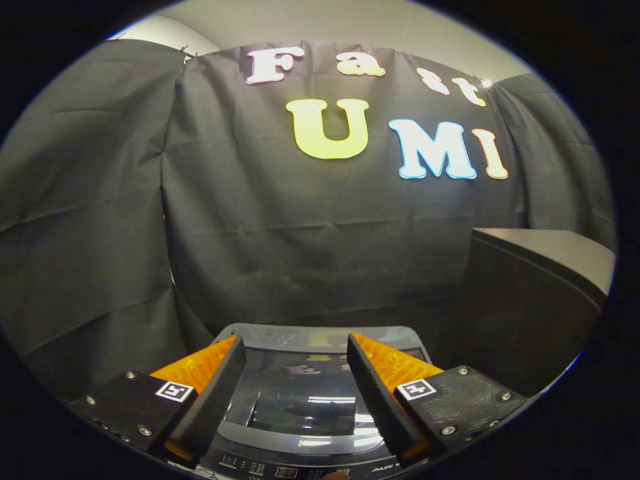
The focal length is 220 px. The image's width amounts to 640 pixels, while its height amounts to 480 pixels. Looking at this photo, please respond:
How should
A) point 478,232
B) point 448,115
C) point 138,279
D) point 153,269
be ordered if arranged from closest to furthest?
point 478,232 → point 138,279 → point 153,269 → point 448,115

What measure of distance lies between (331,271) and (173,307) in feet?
1.95

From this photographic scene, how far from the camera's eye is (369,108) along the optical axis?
0.73m

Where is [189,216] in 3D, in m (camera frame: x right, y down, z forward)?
(-0.439, -0.097, 0.640)

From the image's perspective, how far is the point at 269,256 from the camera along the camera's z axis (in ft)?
2.50

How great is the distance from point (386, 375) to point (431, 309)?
93.4 cm

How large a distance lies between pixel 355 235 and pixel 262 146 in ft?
1.65

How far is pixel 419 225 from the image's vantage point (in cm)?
78.6

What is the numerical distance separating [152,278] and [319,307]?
0.63 m

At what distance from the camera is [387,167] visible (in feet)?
2.50

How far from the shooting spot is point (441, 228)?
77.9 centimetres

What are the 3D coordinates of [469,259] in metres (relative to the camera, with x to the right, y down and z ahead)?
(0.260, 0.035, 0.312)

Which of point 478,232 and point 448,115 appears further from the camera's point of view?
point 448,115

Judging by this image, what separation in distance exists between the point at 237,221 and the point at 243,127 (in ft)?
1.34

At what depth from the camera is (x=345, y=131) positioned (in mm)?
741

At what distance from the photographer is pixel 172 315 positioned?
0.57m

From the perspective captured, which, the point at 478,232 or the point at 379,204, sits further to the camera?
the point at 379,204

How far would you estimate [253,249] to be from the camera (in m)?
0.74

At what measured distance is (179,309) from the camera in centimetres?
63.6

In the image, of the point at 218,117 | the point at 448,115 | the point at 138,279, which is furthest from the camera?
the point at 448,115

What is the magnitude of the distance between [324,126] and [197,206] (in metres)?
0.58

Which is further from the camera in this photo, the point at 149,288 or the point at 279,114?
the point at 279,114

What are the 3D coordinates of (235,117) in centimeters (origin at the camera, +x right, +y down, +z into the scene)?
(-30.5, -53.9, 65.3)
